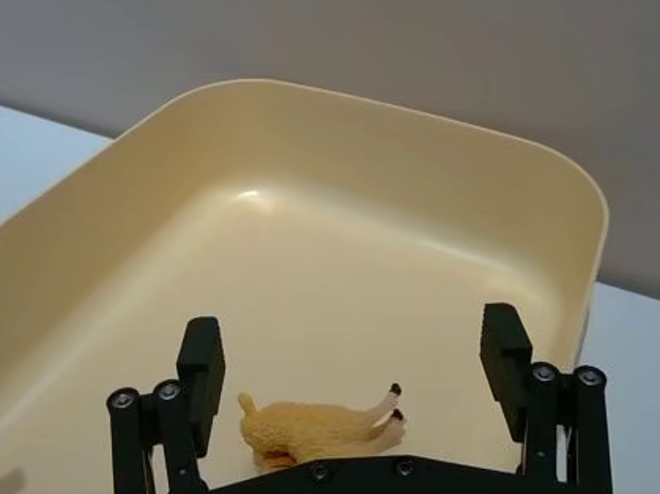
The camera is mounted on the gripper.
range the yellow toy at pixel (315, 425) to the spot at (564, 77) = 18.6cm
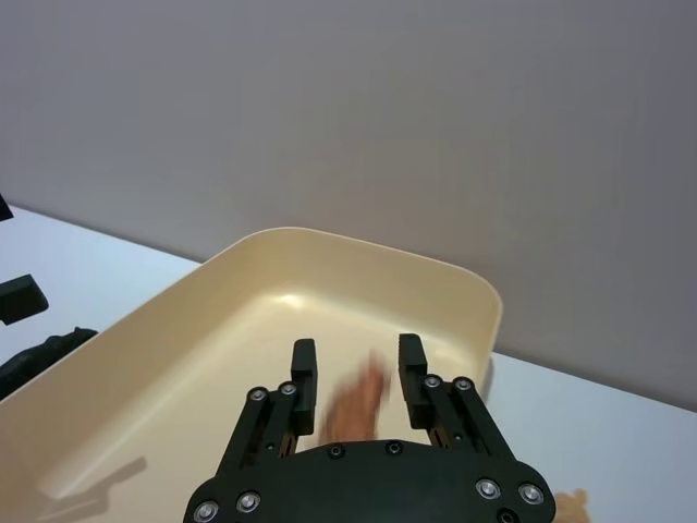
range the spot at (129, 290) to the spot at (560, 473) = 44.6cm
